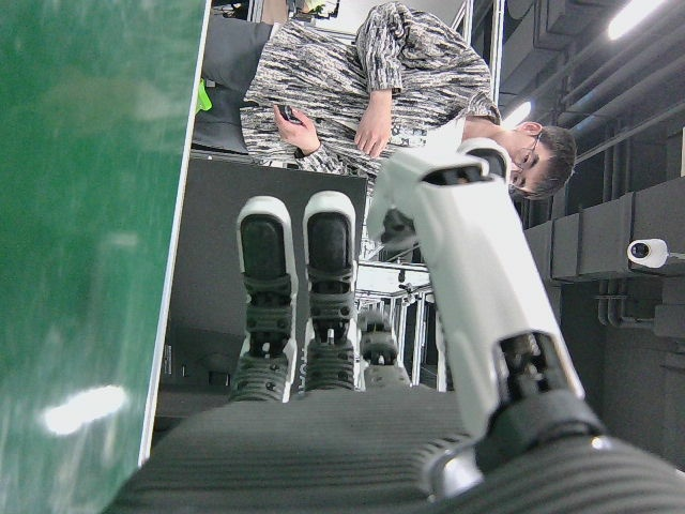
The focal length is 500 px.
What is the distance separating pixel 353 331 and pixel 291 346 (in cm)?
2.7

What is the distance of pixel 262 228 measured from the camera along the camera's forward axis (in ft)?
0.559

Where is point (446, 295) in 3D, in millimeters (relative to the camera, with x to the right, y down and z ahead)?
(18, 6, 85)

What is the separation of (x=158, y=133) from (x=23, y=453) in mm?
146

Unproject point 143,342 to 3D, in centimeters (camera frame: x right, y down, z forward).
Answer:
(-9.7, 3.9, 24.1)

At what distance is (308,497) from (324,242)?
0.388 ft

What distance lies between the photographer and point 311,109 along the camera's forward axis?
4.420 feet

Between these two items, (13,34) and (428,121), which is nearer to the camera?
(13,34)

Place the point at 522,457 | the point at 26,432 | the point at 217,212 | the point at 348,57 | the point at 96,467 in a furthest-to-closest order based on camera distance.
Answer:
the point at 348,57, the point at 217,212, the point at 96,467, the point at 26,432, the point at 522,457

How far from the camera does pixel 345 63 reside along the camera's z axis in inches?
52.79

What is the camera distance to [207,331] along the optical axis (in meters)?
0.574

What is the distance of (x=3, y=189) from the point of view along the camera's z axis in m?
0.094

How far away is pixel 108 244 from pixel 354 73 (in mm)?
1285

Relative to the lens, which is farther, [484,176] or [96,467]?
[96,467]

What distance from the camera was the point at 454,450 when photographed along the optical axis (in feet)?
0.262

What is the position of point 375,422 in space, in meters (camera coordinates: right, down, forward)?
(0.006, 0.029, 0.089)

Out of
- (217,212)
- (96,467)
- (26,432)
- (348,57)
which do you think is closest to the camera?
(26,432)

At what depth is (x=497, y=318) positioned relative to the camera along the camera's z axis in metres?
0.077

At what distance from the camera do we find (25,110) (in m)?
0.098

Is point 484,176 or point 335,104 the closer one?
point 484,176

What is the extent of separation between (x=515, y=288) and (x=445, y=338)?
1.4 centimetres

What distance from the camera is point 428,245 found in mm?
91

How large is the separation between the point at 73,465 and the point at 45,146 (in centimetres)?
10.5
